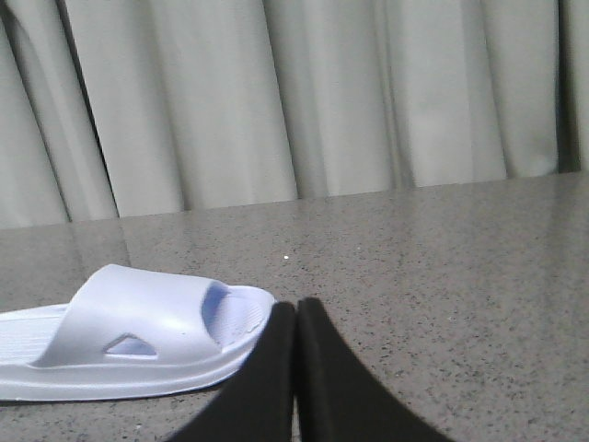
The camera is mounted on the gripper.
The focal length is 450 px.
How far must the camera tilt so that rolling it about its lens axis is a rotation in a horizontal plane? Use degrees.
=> Approximately 72 degrees.
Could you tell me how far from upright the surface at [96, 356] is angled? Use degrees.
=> Approximately 6 degrees.
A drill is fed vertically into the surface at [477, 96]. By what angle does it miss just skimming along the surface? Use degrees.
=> Approximately 1 degree.
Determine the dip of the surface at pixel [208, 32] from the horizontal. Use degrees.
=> Approximately 88 degrees.
